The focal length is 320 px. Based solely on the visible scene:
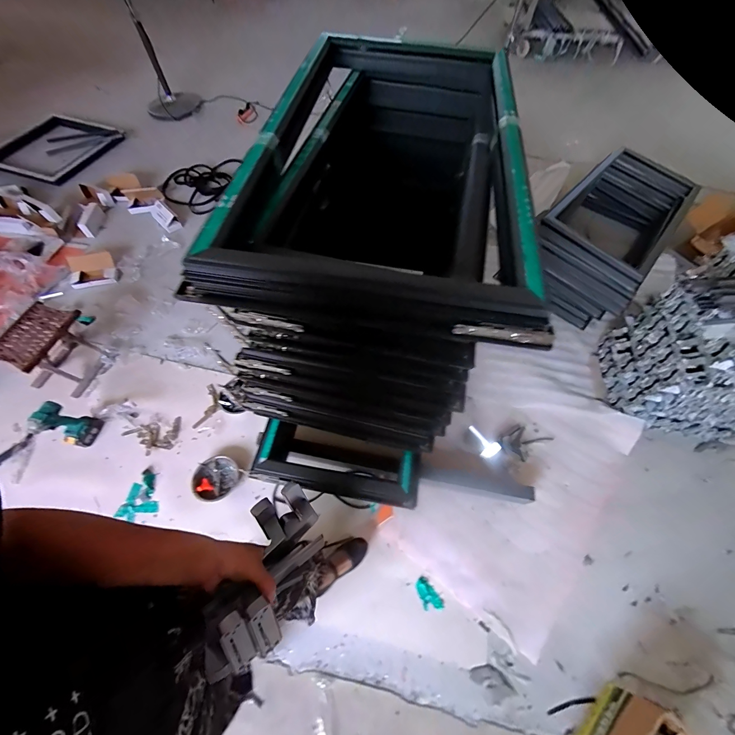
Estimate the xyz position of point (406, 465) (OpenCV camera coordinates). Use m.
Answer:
(0.134, 0.338, 1.101)

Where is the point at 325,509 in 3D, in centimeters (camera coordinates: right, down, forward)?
(-17.4, 59.4, 133.2)

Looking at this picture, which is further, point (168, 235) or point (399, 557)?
point (168, 235)

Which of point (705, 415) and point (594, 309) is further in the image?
point (594, 309)

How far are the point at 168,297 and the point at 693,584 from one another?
9.229 feet

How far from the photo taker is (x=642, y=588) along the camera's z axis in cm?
123.7

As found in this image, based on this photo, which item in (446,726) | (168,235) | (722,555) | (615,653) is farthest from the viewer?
(168,235)

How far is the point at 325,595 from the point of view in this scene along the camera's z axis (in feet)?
3.79

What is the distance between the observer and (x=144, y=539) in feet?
1.27

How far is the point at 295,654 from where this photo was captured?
108.4 cm

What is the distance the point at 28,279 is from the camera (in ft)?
5.96

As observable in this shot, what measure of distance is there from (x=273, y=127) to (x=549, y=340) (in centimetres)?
65.5

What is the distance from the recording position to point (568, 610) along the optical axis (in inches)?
46.68

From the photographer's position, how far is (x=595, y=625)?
1.17 metres

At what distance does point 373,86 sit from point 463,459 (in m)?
1.31

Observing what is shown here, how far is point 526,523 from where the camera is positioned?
4.264ft

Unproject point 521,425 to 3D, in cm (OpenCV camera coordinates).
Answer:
(70.9, 27.0, 147.6)

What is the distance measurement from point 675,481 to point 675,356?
58.4 cm

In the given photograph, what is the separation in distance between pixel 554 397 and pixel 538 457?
13.48 inches

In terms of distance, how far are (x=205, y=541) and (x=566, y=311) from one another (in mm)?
2008

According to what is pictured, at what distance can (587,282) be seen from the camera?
170.2 cm

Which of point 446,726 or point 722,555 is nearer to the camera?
point 446,726

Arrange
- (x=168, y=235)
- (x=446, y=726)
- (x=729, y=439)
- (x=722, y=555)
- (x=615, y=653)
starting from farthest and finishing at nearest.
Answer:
1. (x=168, y=235)
2. (x=729, y=439)
3. (x=722, y=555)
4. (x=615, y=653)
5. (x=446, y=726)
